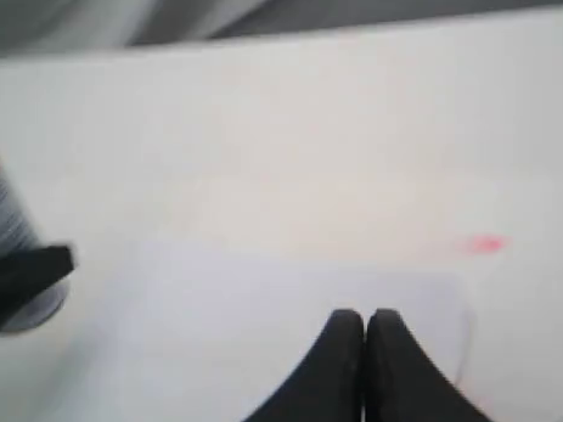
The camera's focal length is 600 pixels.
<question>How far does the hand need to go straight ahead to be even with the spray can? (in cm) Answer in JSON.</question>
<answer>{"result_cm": 24.3}</answer>
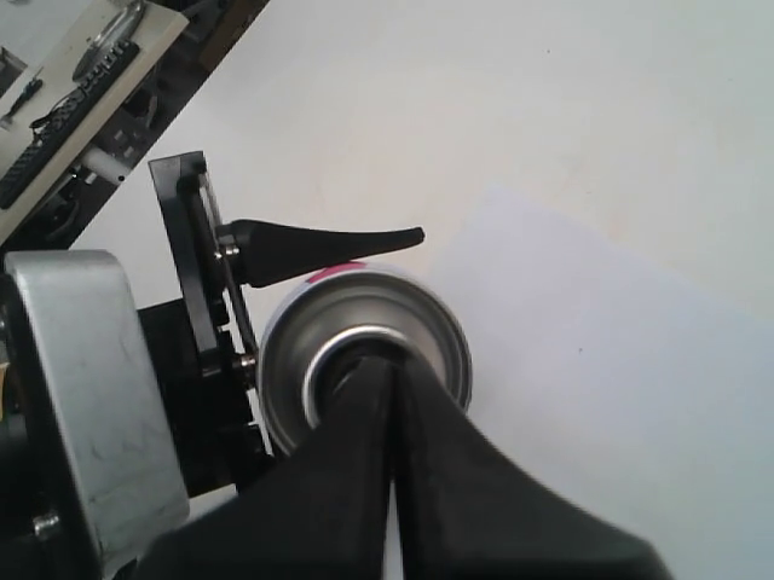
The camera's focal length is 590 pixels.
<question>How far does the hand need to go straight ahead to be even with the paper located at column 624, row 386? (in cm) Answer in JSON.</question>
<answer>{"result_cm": 12.6}</answer>
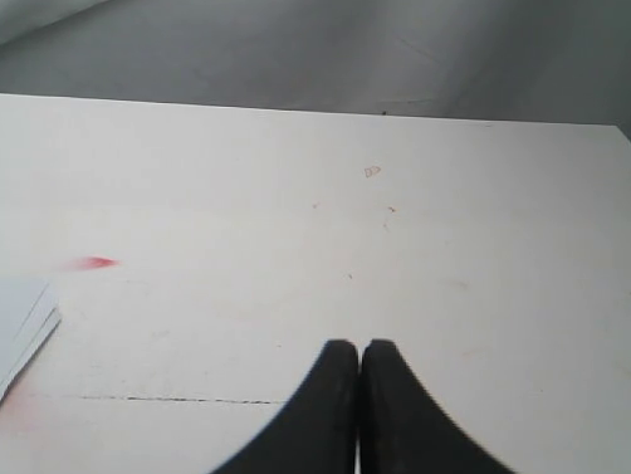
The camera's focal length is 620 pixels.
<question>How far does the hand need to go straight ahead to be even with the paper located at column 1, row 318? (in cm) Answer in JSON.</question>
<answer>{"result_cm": 23.8}</answer>
